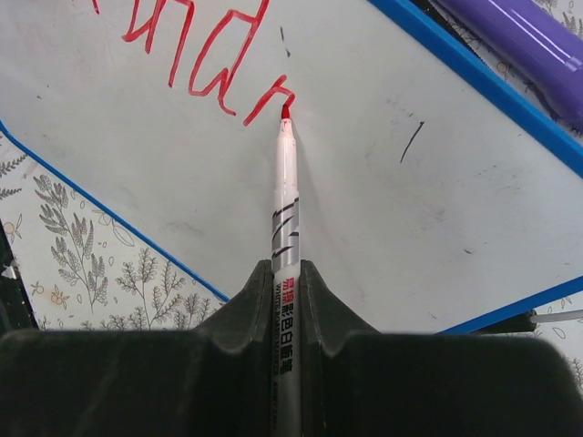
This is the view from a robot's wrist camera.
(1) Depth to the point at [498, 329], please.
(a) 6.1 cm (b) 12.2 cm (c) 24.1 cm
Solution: (c) 24.1 cm
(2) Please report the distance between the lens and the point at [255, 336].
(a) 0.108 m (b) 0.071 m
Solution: (b) 0.071 m
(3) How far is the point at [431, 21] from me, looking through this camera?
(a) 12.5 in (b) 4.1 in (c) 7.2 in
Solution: (b) 4.1 in
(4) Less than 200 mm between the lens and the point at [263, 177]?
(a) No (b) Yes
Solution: (b) Yes
